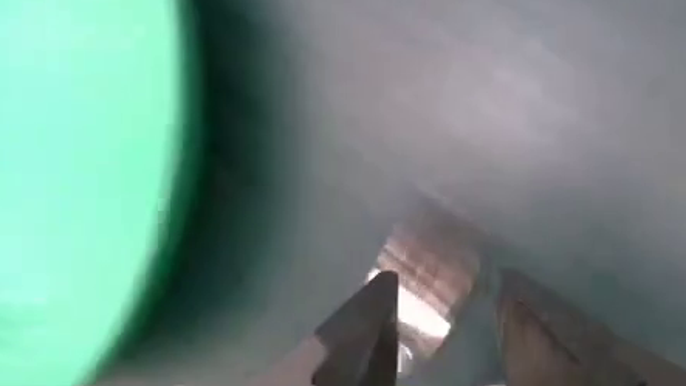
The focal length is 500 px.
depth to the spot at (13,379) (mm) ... 215
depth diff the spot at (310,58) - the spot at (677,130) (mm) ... 56
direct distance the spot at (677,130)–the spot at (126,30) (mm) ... 202
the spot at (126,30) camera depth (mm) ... 211
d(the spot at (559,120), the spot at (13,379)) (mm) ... 232
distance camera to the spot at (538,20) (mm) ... 150
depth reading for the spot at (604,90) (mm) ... 140
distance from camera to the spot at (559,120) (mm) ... 145
